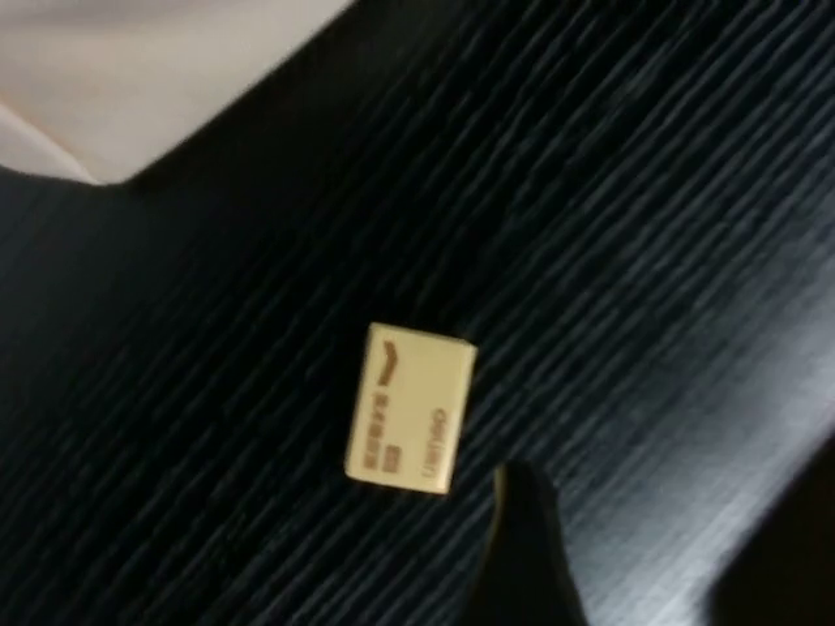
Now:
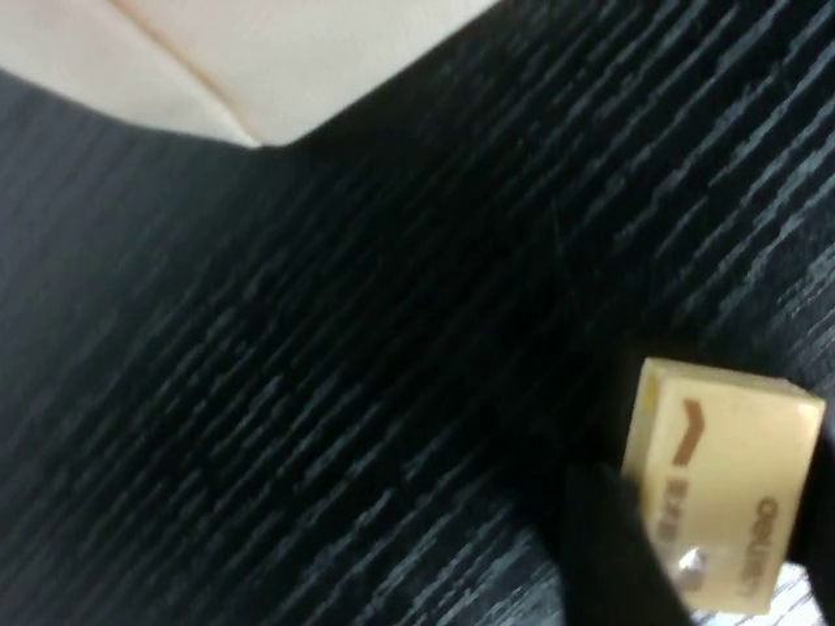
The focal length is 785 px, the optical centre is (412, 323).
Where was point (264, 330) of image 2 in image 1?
[115, 314]
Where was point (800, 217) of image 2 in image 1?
[466, 224]
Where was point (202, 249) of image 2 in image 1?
[69, 259]
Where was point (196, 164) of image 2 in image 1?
[62, 201]
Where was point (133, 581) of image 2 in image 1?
[25, 506]
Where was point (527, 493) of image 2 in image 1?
[309, 418]
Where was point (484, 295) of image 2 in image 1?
[270, 282]
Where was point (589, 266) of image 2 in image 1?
[338, 259]
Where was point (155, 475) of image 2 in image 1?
[39, 424]
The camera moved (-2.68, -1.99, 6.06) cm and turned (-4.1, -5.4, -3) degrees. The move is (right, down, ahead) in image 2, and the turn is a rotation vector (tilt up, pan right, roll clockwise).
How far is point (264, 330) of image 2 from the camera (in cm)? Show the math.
Same point in image 1: (115, 314)
Lens distortion: small
Without the rotation = (115, 314) rotated by (4.1, 5.4, 3) degrees = (198, 246)
Disparity in y = 246 − 330 = -84 px
Pixels from centre = 246 − 323 = -77 px
Depth = (focal length × move down − pixels from centre × move ahead) / disparity = (785 × (-1.99) − (-77) × 6.06) / (-84) = (-1562.15 − (-466.62)) / (-84) = -1095.53 / (-84) = 13.0 cm
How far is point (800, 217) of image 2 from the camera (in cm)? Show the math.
Same point in image 1: (466, 224)
Lens distortion: small
Without the rotation = (466, 224) rotated by (4.1, 5.4, 3) degrees = (549, 170)
Disparity in x = 549 − 800 = -251 px
Pixels from centre = 549 − 412 = 137 px
Depth = (focal length × move right − pixels from centre × move ahead) / disparity = (785 × (-2.68) − 137 × 6.06) / (-251) = (-2103.8 − 830.22) / (-251) = -2934.02 / (-251) = 11.7 cm
